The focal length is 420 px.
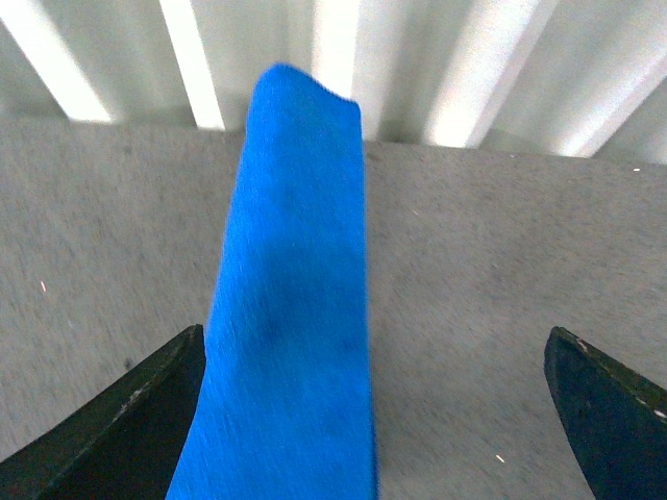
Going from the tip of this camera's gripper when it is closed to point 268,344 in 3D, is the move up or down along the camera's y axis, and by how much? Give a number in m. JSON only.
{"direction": "down", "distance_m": 0.026}

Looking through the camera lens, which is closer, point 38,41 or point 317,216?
point 317,216

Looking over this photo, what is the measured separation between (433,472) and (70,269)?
1.228 feet

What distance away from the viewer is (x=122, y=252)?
40.8 centimetres

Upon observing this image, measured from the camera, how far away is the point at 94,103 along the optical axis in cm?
46.7

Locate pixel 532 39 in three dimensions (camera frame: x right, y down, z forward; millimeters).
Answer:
(184, -201, 381)

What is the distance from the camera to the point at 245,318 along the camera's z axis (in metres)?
0.22

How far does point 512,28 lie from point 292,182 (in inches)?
10.12

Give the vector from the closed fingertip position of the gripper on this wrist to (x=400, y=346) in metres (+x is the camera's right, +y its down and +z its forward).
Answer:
(0.054, 0.062, 0.283)

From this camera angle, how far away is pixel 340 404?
22.8cm

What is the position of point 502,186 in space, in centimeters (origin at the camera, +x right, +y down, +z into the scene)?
(20.5, -8.3, 49.9)

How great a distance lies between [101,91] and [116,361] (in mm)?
302

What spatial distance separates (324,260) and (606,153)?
1.538 ft

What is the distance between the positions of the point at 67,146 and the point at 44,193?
6.8 centimetres

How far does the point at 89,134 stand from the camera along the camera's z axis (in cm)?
48.2

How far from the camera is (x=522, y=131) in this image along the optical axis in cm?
51.9

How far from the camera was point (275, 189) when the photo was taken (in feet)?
0.89

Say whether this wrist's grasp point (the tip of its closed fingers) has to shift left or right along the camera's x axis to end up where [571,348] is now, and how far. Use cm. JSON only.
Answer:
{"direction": "right", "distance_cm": 4.4}

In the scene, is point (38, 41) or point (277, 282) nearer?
point (277, 282)

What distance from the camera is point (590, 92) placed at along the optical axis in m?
0.45

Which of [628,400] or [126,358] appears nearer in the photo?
[628,400]

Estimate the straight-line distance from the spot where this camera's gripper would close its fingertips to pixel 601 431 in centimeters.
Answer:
5.1

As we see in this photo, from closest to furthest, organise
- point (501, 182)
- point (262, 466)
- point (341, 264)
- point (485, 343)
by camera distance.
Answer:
point (262, 466) < point (341, 264) < point (485, 343) < point (501, 182)

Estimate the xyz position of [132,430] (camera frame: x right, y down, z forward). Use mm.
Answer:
(-34, 30, 70)

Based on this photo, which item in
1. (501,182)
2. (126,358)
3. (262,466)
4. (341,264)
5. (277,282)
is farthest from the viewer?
(501,182)

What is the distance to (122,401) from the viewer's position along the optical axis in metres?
0.07
